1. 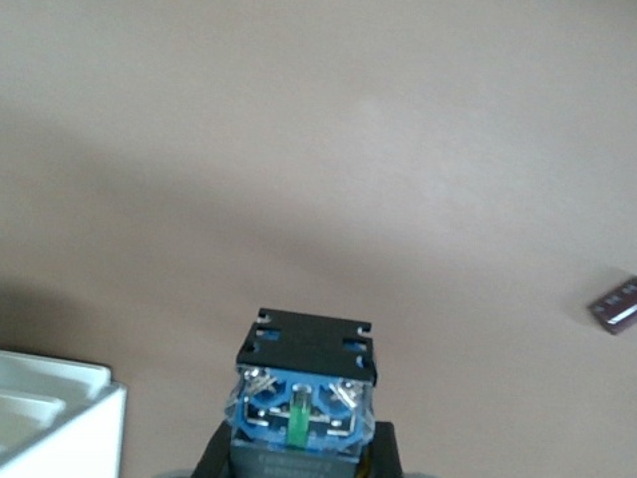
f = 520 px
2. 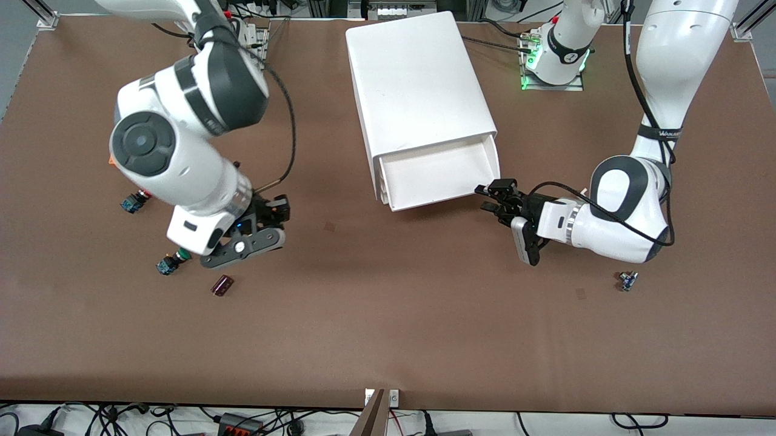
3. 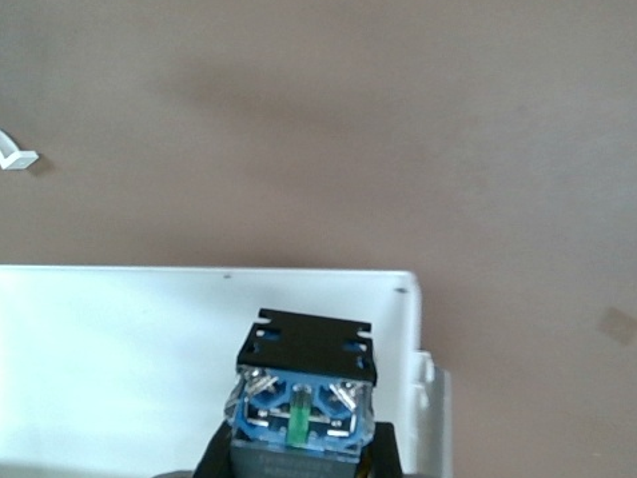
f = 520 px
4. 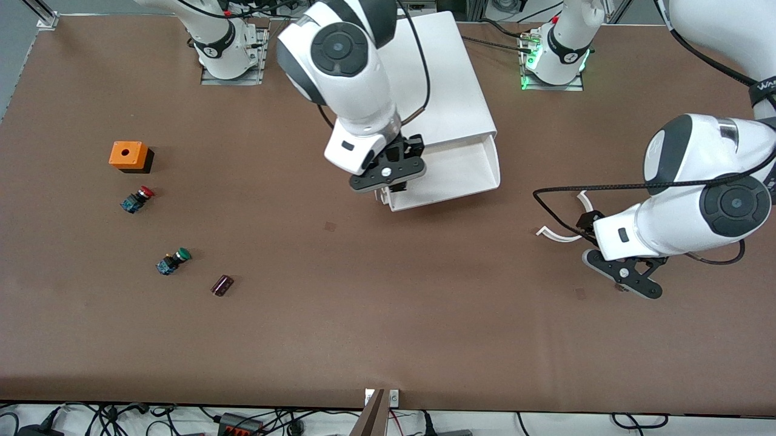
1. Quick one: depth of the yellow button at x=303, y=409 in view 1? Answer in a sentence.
The camera is separated from the yellow button at x=303, y=409 in view 1 by 5.0 inches.
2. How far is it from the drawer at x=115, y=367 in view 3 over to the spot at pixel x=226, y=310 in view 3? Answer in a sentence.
The distance of the drawer at x=115, y=367 in view 3 from the spot at pixel x=226, y=310 in view 3 is about 3.3 inches.
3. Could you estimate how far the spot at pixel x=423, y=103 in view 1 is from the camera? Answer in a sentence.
The camera is separated from the spot at pixel x=423, y=103 in view 1 by 17.6 inches.
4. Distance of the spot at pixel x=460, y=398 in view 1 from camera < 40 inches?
yes
